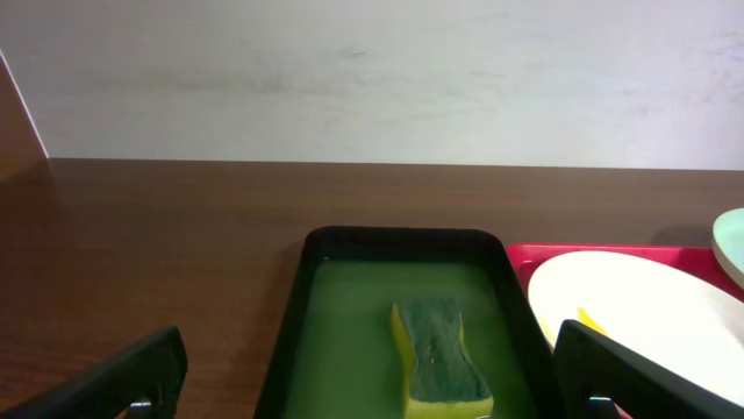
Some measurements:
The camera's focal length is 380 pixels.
**how much do i slide the jaws over and up or down so they're lined up on the sponge located at (445, 389)
Report lengths in millimetres.**
47 mm to the right and 136 mm down

**Could you tell me how far to the left or right the white plate located at (657, 309) is from the fingers? Report lengths in millimetres.**
257 mm to the right

**What's the approach distance from the fingertips to the white plate located at (657, 309)? Report lengths in millimetres.**
193 mm

